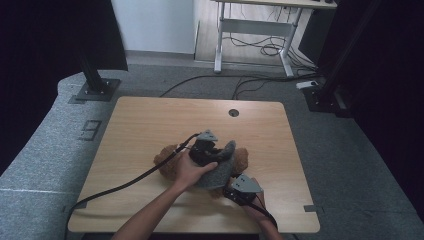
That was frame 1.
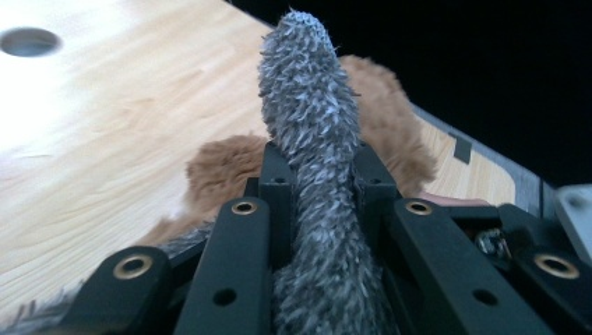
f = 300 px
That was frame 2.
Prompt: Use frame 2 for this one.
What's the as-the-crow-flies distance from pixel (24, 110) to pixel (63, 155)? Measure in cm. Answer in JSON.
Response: {"answer_cm": 6.0}

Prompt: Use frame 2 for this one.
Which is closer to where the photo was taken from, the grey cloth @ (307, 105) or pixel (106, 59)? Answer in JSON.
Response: {"answer": "grey cloth @ (307, 105)"}

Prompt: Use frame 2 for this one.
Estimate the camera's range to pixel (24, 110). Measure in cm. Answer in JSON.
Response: {"answer_cm": 25.3}

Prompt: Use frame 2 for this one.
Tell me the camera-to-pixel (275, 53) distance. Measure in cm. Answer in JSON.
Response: {"answer_cm": 11.2}

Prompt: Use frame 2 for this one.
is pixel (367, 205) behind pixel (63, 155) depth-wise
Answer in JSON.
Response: {"answer": false}

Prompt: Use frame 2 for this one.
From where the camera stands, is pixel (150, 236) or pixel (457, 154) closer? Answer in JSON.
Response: {"answer": "pixel (150, 236)"}

